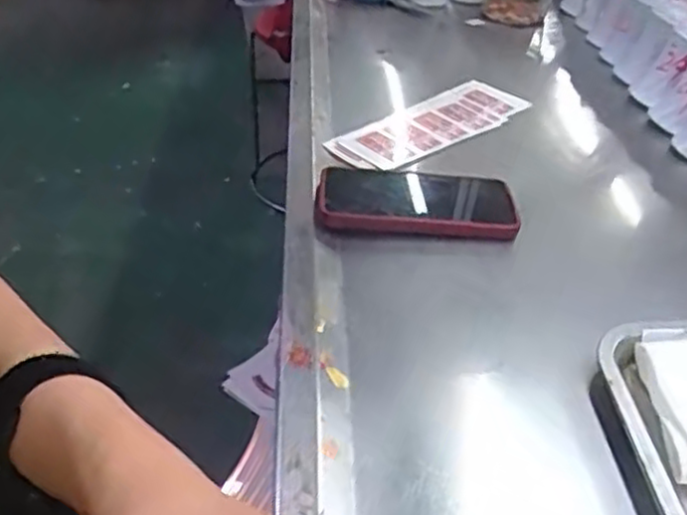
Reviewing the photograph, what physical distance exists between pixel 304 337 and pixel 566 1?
79.1 cm

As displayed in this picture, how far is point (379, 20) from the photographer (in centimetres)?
108.5

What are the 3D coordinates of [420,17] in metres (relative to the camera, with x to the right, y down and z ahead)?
(0.109, -0.344, 1.048)

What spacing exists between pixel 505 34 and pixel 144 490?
0.93 m

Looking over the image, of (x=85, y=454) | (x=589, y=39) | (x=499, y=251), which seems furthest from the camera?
(x=589, y=39)

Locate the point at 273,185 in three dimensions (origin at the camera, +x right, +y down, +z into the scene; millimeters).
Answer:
(-194, -201, 2036)

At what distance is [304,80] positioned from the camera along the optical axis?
2.745 ft

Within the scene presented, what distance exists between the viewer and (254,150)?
2.10 meters

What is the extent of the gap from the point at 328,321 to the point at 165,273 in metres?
1.40

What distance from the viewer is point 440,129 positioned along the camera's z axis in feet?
2.51

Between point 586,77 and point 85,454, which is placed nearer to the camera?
point 85,454

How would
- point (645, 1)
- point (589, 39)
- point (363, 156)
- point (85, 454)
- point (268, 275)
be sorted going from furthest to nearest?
1. point (268, 275)
2. point (589, 39)
3. point (645, 1)
4. point (363, 156)
5. point (85, 454)

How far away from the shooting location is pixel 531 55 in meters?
1.02

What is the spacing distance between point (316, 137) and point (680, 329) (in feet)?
1.25

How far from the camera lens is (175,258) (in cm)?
183.3

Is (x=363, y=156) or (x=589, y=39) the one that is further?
(x=589, y=39)

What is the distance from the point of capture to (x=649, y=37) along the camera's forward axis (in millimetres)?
906

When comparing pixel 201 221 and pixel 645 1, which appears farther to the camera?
pixel 201 221

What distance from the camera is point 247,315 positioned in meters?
1.71

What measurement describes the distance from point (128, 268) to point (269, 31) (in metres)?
0.70

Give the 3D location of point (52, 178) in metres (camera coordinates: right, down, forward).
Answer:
(-0.817, -0.222, 2.042)

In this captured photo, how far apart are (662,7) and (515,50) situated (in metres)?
0.20

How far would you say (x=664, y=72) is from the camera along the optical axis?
33.72 inches
